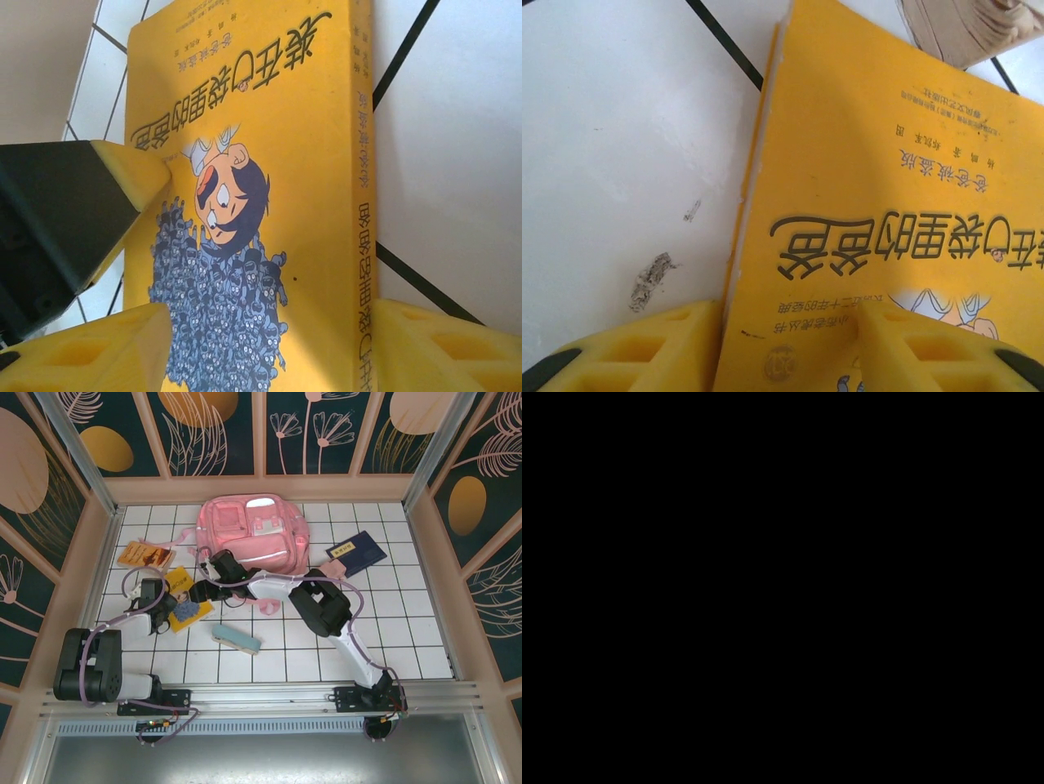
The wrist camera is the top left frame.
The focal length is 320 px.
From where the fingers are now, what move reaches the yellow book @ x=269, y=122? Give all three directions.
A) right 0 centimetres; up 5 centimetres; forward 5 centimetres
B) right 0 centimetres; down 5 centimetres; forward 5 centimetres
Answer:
A
